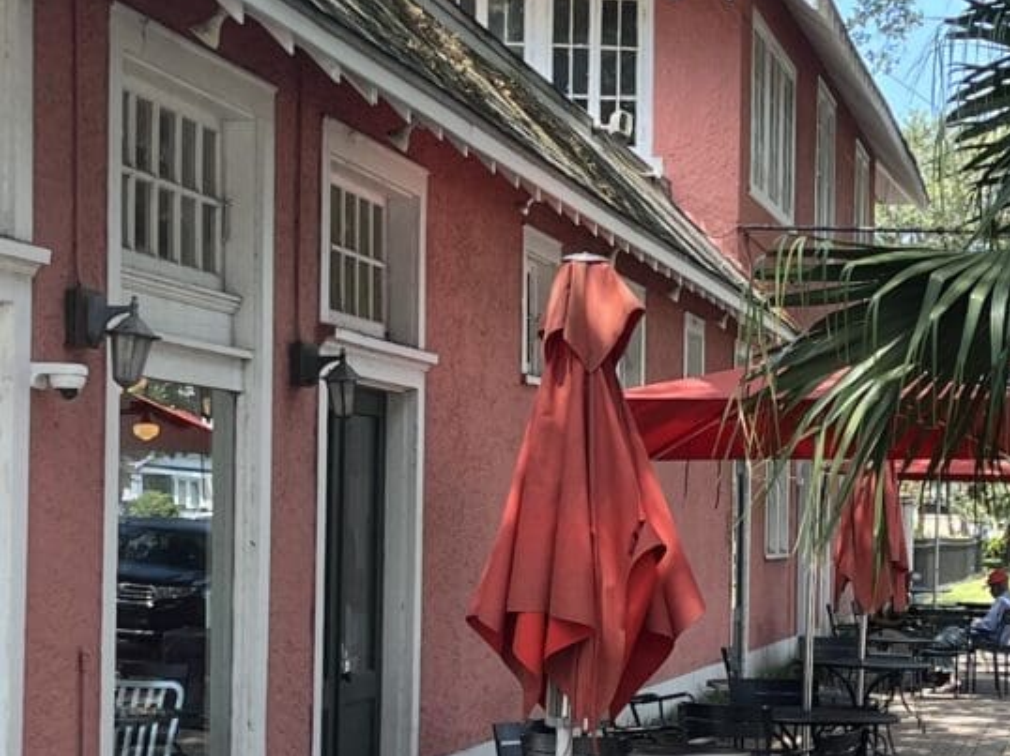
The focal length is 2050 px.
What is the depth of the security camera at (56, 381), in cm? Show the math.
Endpoints: (30, 378), (88, 382)
True span ≈ 19.3 cm
Apparent span = √((88 - 30)² + (382 - 378)²) = 58 px
Distance = focal length × true span / apparent span = 2050 × 19.3 / 58 = 682.2 cm
